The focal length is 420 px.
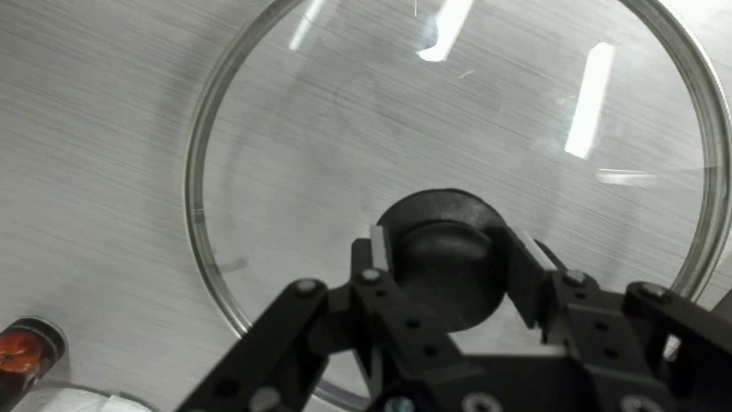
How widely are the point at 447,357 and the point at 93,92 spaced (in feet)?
0.80

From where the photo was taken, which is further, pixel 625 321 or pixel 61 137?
pixel 61 137

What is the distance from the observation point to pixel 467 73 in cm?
22.5

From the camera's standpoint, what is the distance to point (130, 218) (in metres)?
0.26

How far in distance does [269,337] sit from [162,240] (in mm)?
203

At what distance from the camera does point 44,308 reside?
11.47 inches

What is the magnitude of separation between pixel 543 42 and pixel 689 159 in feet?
0.36

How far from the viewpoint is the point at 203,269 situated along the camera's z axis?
22.1cm

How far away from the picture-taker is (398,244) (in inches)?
6.38

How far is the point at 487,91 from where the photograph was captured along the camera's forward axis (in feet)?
0.75

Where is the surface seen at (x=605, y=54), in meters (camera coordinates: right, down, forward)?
(0.124, -0.080, 0.219)

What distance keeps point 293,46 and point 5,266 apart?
24.4 cm

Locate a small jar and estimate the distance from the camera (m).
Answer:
[28,355], 0.272 m

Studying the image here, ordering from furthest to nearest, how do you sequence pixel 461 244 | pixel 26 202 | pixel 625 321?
pixel 26 202 > pixel 461 244 > pixel 625 321

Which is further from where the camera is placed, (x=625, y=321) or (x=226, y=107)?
(x=226, y=107)

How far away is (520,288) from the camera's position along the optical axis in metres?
0.15

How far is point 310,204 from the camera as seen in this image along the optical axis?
256mm

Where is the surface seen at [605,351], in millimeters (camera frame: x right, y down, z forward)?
(50, 31, 89)
